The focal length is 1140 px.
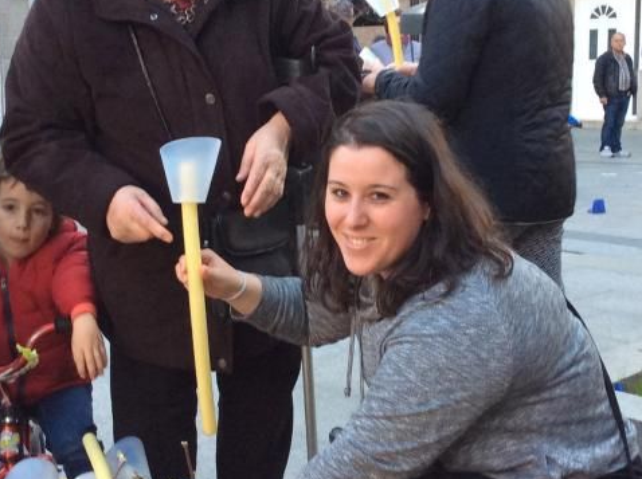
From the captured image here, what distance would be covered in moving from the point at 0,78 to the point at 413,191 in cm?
1274

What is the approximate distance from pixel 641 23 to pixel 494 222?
18137 mm

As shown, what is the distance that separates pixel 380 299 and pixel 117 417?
77cm

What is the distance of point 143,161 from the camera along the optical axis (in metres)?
2.30

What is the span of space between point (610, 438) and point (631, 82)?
13906 millimetres

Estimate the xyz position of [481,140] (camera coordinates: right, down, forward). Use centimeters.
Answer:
(43, -27, 308)

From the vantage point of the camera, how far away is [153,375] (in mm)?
2411

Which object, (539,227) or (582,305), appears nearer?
(539,227)

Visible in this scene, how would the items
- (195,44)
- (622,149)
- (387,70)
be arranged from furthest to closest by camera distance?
(622,149) > (387,70) > (195,44)

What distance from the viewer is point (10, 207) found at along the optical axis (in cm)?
277

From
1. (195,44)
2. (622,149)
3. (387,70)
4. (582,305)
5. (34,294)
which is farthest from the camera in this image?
(622,149)

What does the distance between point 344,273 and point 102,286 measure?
1.84 ft

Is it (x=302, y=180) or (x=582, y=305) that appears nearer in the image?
(x=302, y=180)

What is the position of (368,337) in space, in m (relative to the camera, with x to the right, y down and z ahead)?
(0.09, 0.18, 2.09)

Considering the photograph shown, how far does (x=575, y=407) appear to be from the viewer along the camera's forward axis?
6.55 ft

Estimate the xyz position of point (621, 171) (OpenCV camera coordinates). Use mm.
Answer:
(3319, -759, 12621)

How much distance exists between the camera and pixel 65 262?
2.76m

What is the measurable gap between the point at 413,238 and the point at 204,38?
60 centimetres

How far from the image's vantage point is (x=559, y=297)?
2.06m

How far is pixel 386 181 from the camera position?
78.8 inches

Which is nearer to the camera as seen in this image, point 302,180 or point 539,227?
point 302,180

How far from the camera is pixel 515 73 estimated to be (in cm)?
303

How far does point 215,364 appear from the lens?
237cm
